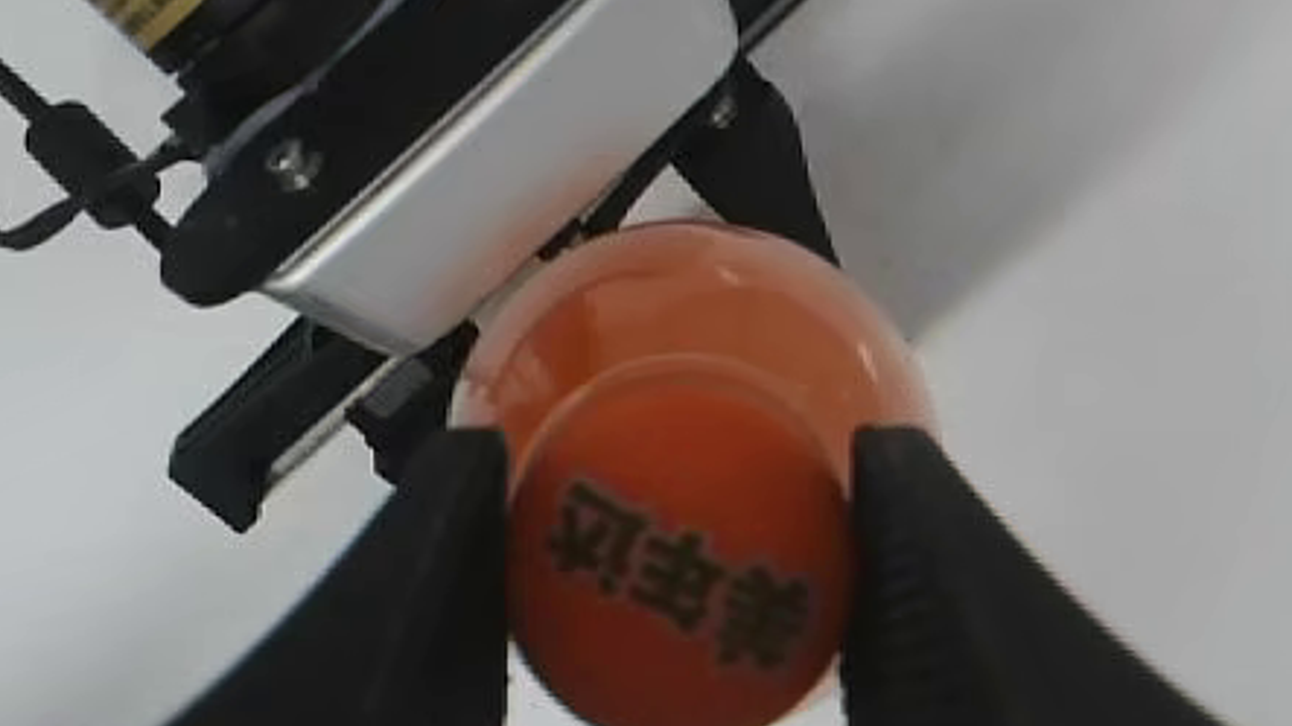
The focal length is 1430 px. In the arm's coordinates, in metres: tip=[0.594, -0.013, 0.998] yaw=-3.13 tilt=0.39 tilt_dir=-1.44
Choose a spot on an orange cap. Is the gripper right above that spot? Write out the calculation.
Orange cap: at (683, 567)
Going straight down, the gripper lands at: (684, 539)
Offset right in the image ~ 0.000 m
Offset up in the image ~ 0.000 m
Image right, in the arm's axes = (cos(yaw), sin(yaw)) = (cos(-3.13), sin(-3.13)) = (-1.000, -0.012)
Image up, in the arm's axes = (-sin(yaw), cos(yaw)) = (0.012, -1.000)
Move = offset right * image right + offset up * image up = 0.000 * (-1.000, -0.012) + 0.000 * (0.012, -1.000) = (0.000, 0.000) m
Target = tip + move = (0.594, -0.013) + (0.000, 0.000) = (0.594, -0.013) m
Distance to move = sqrt(0.000**2 + 0.000**2) = 0.000 m
Lined up (within 0.02 m)? 0.000 < 0.02, so yes
